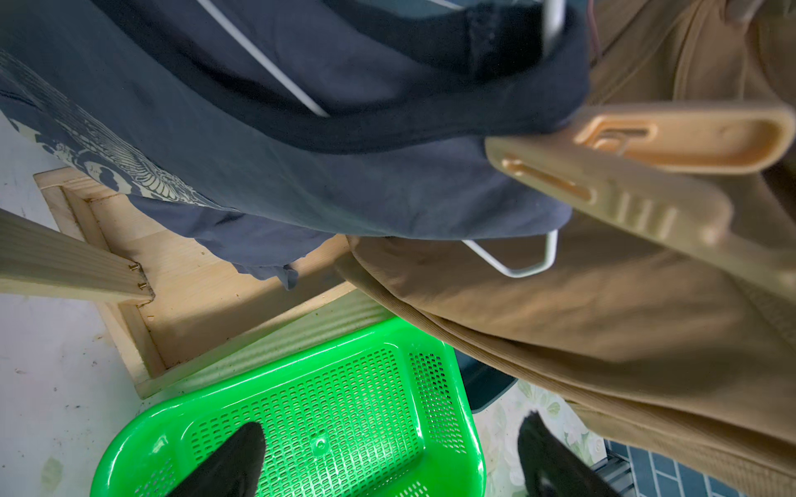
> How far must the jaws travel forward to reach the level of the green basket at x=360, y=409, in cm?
About 21.1 cm.
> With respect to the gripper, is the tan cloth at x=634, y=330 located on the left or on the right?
It's right for the tan cloth at x=634, y=330.
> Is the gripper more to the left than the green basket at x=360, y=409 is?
no
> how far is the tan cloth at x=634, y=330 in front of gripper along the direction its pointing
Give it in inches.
Roughly 2.4 in ahead of the tips.
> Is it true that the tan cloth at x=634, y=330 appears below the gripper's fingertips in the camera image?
No.
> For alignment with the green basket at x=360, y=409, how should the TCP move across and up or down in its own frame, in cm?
Go 4.0 cm to the left and 26.8 cm down.
